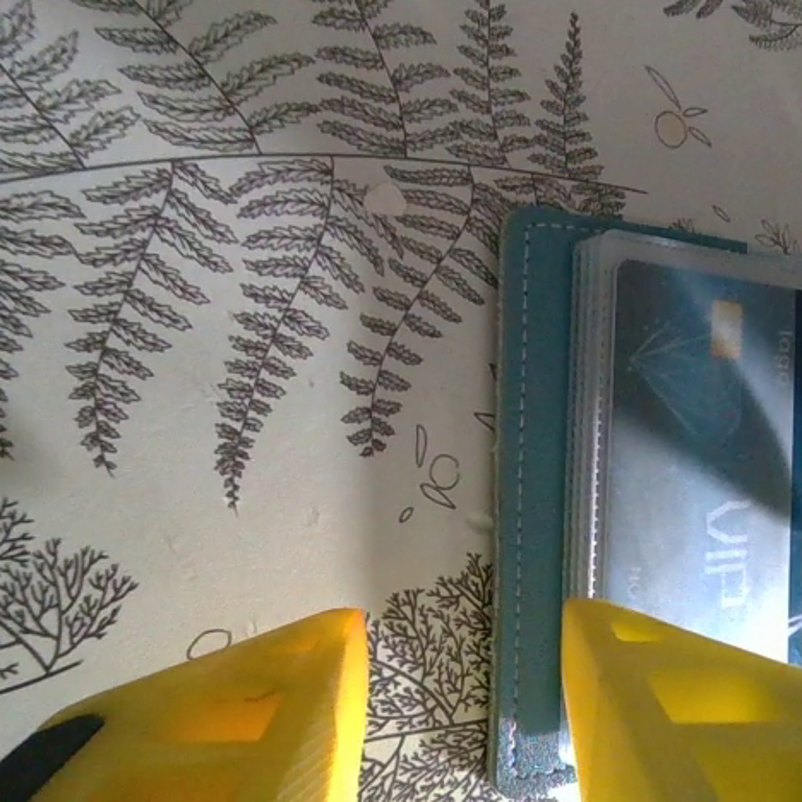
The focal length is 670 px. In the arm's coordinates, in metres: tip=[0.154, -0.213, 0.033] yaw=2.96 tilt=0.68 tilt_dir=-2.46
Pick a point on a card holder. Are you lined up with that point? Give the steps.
Card holder: at (525, 496)
Where the gripper would land if it went straight down: (408, 603)
Gap right in the image ≈ 0.020 m
Gap up in the image ≈ 0.018 m
Image right, in the arm's axes = (cos(yaw), sin(yaw)) = (cos(2.96), sin(2.96)) = (-0.984, 0.181)
Image up, in the arm's axes = (-sin(yaw), cos(yaw)) = (-0.181, -0.984)
Move = gap right * image right + gap up * image up = 0.020 * (-0.984, 0.181) + 0.018 * (-0.181, -0.984) = (-0.023, -0.014) m
Goal = tip + move = (0.154, -0.213) + (-0.023, -0.014) = (0.131, -0.227) m
Length of the move = sqrt((-0.023)^2 + (-0.014)^2) = 0.027 m
Lined up (within 0.02 m)? 0.027 >= 0.02, so no
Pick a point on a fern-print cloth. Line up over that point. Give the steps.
Fern-print cloth: at (158, 323)
Where the gripper would land if it went straight down: (408, 603)
Gap right in the image ≈ -0.039 m
Gap up in the image ≈ 0.046 m
Image right, in the arm's axes = (cos(yaw), sin(yaw)) = (cos(2.96), sin(2.96)) = (-0.984, 0.181)
Image up, in the arm's axes = (-sin(yaw), cos(yaw)) = (-0.181, -0.984)
Move = gap right * image right + gap up * image up = -0.039 * (-0.984, 0.181) + 0.046 * (-0.181, -0.984) = (0.030, -0.052) m
Goal = tip + move = (0.154, -0.213) + (0.030, -0.052) = (0.184, -0.265) m
Length of the move = sqrt(0.030^2 + (-0.052)^2) = 0.060 m
Lined up already (within 0.02 m)? 0.060 >= 0.02, so no
